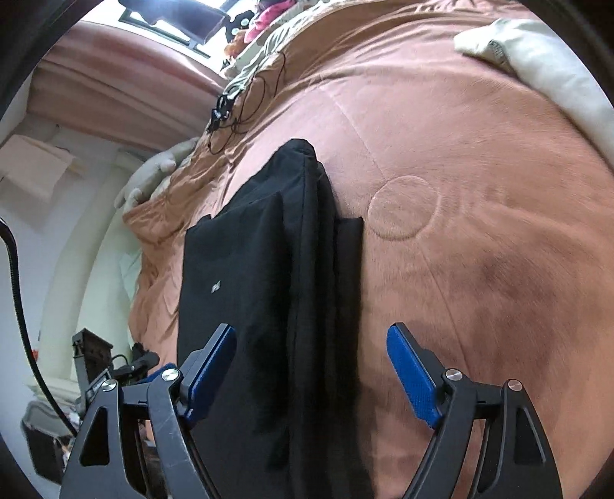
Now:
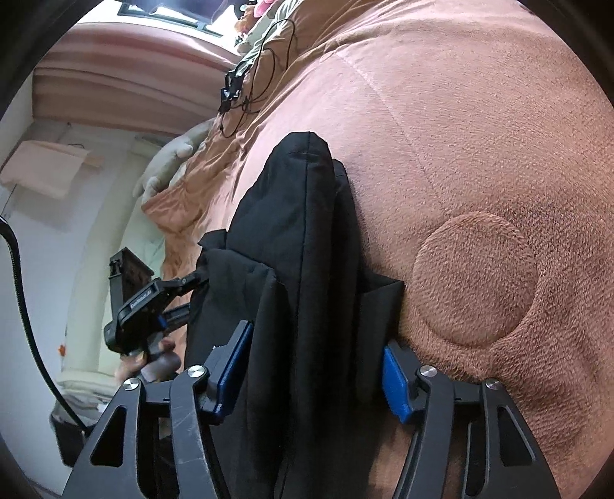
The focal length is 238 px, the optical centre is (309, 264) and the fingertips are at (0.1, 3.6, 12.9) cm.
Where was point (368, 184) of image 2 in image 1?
[340, 174]
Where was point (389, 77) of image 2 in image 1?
[358, 108]
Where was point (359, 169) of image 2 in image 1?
[334, 167]
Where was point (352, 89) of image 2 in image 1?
[331, 116]
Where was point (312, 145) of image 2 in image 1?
[307, 147]
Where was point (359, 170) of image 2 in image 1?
[334, 167]
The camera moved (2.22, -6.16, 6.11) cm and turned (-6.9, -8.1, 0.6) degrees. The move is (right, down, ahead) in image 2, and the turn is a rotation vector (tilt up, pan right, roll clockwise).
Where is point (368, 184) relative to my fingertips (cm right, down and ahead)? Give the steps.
Match in image 1: (340, 174)
Lens distortion: too large to triangulate
Estimated depth ≈ 12.9 cm
Right of the camera ≈ 3.4 cm
Down from the camera ≈ -4.7 cm
From the fingertips = (right, down, depth) - fingertips = (3.4, -4.7, 12.9) - (0.1, 3.6, 12.9) = (3.3, -8.3, 0.0) cm
Between the fingers? no
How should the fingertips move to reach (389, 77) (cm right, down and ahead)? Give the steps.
Match in image 1: (358, 108)
Lens distortion: too large to triangulate
Estimated depth ≈ 12.9 cm
Right of the camera ≈ 6.0 cm
Down from the camera ≈ -14.0 cm
From the fingertips = (right, down, depth) - fingertips = (6.0, -14.0, 12.9) - (0.1, 3.6, 12.9) = (5.9, -17.6, 0.0) cm
Between the fingers? no
